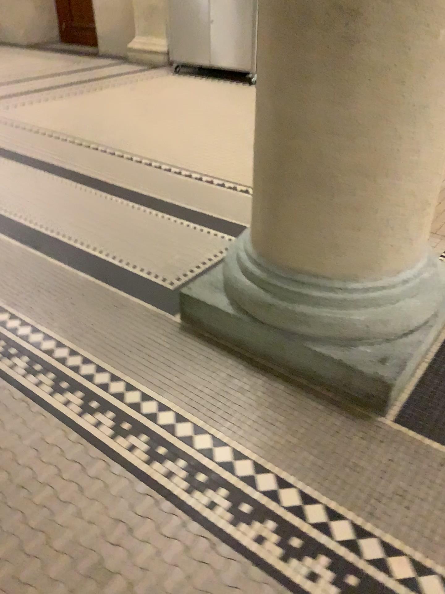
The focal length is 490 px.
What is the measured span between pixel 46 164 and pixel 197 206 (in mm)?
1183

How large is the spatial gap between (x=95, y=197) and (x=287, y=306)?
5.14 ft

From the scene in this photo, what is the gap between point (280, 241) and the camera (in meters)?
1.38

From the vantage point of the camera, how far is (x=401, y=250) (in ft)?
4.40

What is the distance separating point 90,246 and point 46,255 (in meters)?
0.18

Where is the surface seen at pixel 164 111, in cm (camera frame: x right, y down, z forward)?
(-48, -151, 417)

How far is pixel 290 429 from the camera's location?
1250mm

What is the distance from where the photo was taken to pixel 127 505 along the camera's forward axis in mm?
1062

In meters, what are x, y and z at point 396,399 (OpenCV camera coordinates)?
(0.46, 0.29, 1.30)

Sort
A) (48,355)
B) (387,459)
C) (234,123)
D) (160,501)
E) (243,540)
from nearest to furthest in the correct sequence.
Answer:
1. (243,540)
2. (160,501)
3. (387,459)
4. (48,355)
5. (234,123)

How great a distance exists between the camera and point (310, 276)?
136 centimetres

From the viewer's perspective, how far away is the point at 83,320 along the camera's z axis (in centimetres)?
164

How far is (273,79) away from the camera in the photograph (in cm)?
118

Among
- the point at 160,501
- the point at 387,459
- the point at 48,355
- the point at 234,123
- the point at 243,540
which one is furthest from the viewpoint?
the point at 234,123

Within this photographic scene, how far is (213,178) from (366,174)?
66.0 inches

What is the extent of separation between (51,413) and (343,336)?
80 cm

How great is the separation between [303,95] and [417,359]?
765 mm

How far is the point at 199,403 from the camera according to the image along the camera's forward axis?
1323mm

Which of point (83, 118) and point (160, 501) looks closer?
point (160, 501)

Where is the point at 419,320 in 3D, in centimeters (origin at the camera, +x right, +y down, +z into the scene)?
(55, 8, 138)

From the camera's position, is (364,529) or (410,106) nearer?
(364,529)

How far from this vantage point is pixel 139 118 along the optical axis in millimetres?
3963

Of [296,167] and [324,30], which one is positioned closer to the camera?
[324,30]
